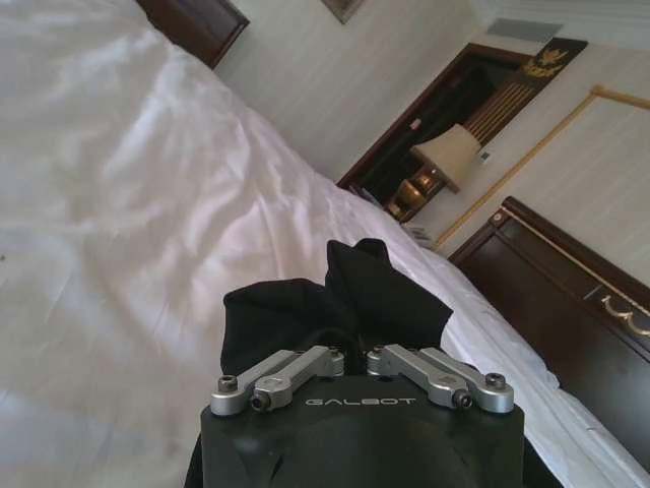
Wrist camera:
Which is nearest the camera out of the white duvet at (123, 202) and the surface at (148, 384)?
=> The surface at (148, 384) is the nearer one.
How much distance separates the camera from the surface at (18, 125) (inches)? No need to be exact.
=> It's roughly 13 inches from the lens.
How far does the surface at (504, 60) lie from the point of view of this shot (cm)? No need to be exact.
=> 312 centimeters from the camera.
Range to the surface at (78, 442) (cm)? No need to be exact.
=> Approximately 19 centimeters.
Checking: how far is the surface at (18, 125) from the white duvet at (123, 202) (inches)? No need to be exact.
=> Estimated: 4 inches.
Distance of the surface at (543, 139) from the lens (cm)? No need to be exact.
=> About 245 centimeters from the camera.
